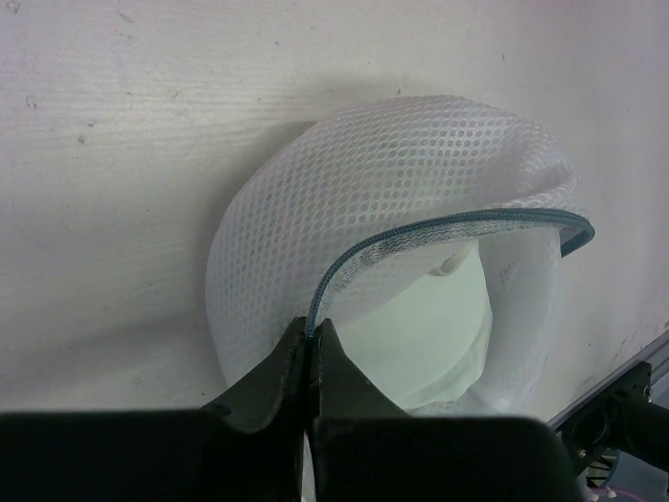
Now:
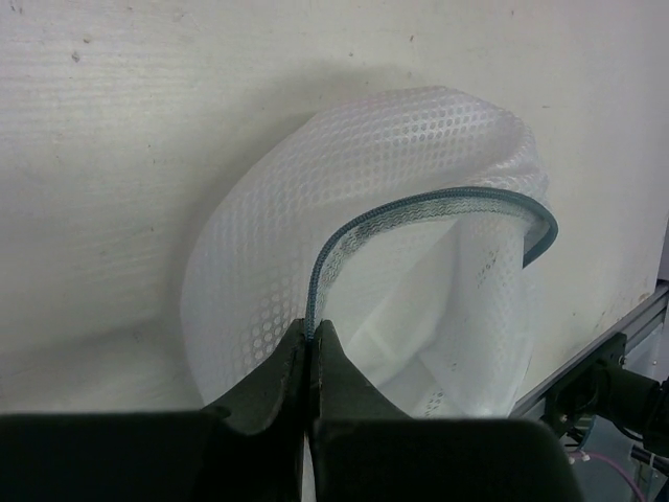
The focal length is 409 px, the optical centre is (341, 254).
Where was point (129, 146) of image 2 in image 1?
[128, 213]
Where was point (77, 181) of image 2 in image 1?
[82, 246]
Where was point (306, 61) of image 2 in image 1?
[294, 122]
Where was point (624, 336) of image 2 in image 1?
[649, 365]
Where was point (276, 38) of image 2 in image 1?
[264, 105]
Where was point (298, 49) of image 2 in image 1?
[286, 113]
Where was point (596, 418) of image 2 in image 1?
[621, 454]
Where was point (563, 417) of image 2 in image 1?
[582, 452]
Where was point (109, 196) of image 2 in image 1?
[110, 257]
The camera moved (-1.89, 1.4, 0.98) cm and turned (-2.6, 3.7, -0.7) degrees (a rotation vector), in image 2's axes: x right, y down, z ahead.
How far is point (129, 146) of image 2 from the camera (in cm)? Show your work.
Match in image 1: (128, 213)
Lens distortion: small
Corrected for the turn = (128, 213) rotated by (2.6, -3.7, 0.7) degrees = (92, 189)
Parallax in y = 189 - 146 = 43 px
Pixels from centre = 189 - 254 = -65 px
Depth = (focal length · move down - pixels from centre · move ahead) / parallax = (409 · 1.4 - (-65) · 0.98) / 43 = (572.6 - (-63.7)) / 43 = 636.3 / 43 = 14.8 cm
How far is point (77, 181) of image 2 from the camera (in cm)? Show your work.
Match in image 1: (82, 246)
Lens distortion: small
Corrected for the turn = (82, 246) rotated by (2.6, -3.7, 0.7) degrees = (43, 223)
Parallax in y = 223 - 181 = 42 px
Pixels from centre = 223 - 254 = -31 px
Depth = (focal length · move down - pixels from centre · move ahead) / parallax = (409 · 1.4 - (-31) · 0.98) / 42 = (572.6 - (-30.38)) / 42 = 602.98 / 42 = 14.4 cm
